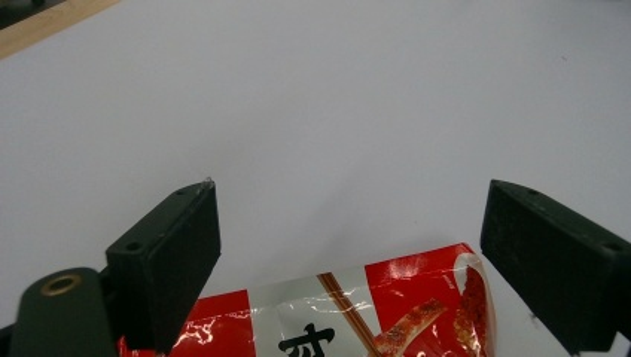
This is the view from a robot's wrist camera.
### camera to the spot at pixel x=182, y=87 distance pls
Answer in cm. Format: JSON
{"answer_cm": 24.5}

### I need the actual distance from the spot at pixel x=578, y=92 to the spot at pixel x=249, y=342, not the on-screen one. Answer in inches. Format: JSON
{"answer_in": 10.8}

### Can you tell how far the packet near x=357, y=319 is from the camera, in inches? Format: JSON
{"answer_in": 5.6}

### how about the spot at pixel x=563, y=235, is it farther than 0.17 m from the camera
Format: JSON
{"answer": false}

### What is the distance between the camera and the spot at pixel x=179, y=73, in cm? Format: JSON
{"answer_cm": 25.3}

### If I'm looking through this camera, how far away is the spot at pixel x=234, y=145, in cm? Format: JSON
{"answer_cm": 21.5}

